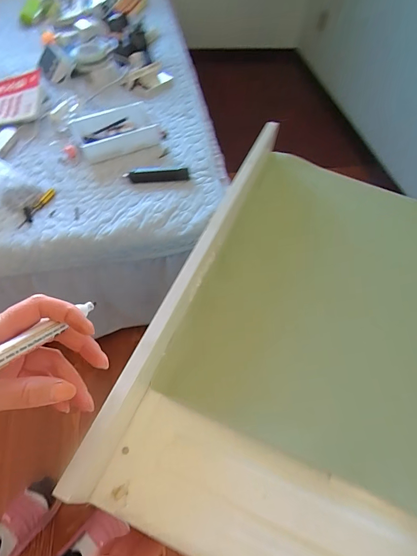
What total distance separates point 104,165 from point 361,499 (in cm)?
89.0

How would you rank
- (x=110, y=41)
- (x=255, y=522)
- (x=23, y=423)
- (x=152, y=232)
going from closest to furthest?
(x=255, y=522) < (x=152, y=232) < (x=23, y=423) < (x=110, y=41)

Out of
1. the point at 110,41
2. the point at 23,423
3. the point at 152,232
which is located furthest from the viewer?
the point at 110,41

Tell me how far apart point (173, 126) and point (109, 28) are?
1.838 feet

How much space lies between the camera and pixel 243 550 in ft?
0.799

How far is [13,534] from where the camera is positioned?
29.60 inches

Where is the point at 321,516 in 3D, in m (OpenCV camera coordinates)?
(0.089, 0.188, 0.260)

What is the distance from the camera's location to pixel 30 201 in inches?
32.13

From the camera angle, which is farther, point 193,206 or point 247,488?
point 193,206

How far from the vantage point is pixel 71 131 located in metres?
0.960

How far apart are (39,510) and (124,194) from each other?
0.791 metres

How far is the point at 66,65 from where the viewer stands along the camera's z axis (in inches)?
44.52

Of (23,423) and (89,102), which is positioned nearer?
(23,423)

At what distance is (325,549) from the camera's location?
0.815 feet

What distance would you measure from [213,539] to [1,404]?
0.590ft

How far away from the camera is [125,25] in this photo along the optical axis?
1.132 meters

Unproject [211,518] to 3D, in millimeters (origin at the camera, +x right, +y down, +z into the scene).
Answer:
(2, 183, 251)

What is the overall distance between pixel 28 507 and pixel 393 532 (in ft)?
2.817

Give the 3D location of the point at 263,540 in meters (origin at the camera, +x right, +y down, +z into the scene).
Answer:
(0.042, 0.198, 0.249)

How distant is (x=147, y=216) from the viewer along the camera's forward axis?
0.784 meters

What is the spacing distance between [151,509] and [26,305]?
181 mm

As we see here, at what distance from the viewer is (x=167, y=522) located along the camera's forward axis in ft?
0.815

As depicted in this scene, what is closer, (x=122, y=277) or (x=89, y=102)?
(x=122, y=277)
